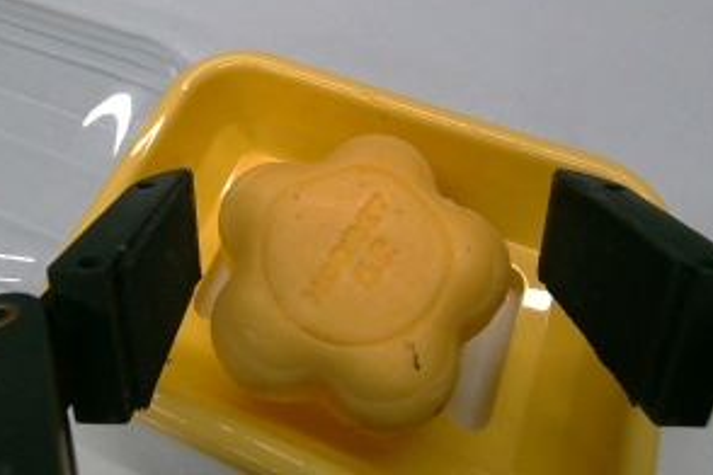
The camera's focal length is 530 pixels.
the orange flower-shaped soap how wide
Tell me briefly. Approximately 60 mm.
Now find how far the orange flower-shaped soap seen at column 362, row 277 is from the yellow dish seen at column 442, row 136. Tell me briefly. Roughly 48 mm.
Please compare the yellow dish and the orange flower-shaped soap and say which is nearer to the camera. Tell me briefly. Closer: the orange flower-shaped soap
